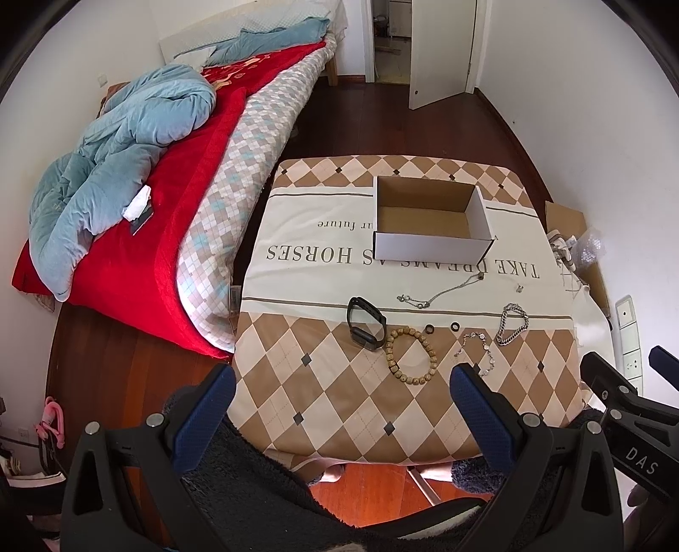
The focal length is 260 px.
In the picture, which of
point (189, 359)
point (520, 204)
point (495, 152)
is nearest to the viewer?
point (520, 204)

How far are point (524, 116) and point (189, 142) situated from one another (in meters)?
1.680

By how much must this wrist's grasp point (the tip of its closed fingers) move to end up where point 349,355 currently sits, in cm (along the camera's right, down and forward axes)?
(1.1, 5.7, 21.6)

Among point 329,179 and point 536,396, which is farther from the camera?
point 329,179

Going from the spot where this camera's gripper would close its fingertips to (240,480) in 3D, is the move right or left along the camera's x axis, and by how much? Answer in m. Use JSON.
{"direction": "left", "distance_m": 0.124}

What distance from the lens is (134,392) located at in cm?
75.5

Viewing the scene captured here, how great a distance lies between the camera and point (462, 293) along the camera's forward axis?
0.371 metres

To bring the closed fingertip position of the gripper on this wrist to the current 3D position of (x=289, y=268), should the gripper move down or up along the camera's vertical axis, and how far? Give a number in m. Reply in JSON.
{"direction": "up", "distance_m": 0.067}

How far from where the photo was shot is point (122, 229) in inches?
17.36

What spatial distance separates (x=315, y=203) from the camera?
0.472 m

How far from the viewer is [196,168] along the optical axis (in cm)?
49.5

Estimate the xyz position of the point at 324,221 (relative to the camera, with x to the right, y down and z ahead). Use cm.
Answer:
(-3.1, -11.9, 45.1)

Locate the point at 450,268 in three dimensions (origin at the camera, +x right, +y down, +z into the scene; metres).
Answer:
(0.175, -0.031, 0.391)

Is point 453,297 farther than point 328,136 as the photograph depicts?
No

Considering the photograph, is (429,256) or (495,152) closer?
(429,256)

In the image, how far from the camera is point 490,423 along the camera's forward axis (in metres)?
0.069

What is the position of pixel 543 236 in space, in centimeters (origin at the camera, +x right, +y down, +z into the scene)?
(41.3, -10.6, 40.5)

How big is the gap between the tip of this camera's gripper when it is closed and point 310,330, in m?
0.240

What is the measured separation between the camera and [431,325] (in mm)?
355

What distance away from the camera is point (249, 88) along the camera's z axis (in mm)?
709

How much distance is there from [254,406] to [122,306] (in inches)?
19.77

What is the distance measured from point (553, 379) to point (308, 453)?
0.385 metres

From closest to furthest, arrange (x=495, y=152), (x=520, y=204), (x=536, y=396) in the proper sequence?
(x=536, y=396) < (x=520, y=204) < (x=495, y=152)

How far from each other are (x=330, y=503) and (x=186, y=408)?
31.08 inches

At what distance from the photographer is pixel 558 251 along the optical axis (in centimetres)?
63.6

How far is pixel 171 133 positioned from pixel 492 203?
2.771ft

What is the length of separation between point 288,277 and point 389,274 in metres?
0.157
